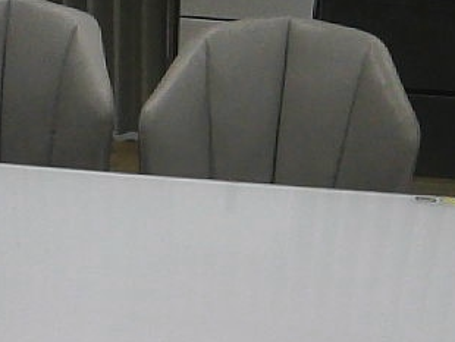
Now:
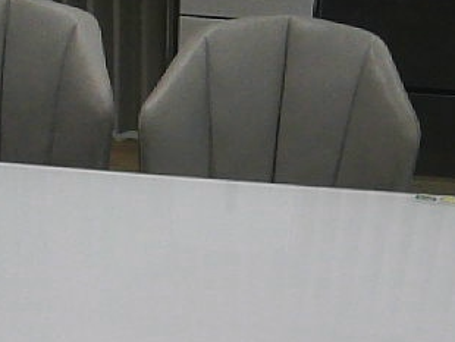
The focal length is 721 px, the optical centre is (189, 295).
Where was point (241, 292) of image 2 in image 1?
[241, 293]
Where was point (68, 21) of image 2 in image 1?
[68, 22]
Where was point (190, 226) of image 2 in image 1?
[190, 227]
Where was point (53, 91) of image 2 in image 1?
[53, 93]
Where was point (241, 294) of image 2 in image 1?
[241, 295]
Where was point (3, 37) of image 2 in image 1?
[4, 38]
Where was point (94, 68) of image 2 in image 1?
[94, 69]
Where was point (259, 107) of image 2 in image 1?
[259, 109]
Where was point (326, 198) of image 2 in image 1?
[326, 200]
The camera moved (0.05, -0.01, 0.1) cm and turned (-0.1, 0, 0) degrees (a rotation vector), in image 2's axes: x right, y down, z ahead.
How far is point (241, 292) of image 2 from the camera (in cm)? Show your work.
In image 1: (241, 293)
Lens distortion: small
With the camera's turn undone = (241, 293) rotated by (0.1, 0, 0) degrees = (241, 292)
Shift in x = 241 − 241 = 0 px, too small to triangulate
Depth by eye ≈ 60.8 cm
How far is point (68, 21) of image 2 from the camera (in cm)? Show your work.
In image 1: (68, 22)
Lens distortion: small
With the camera's turn undone = (68, 22) rotated by (0.1, 0, 0) degrees = (68, 21)
Shift in x = 68 − 68 = 0 px, too small to triangulate
Depth by eye ≈ 129.3 cm
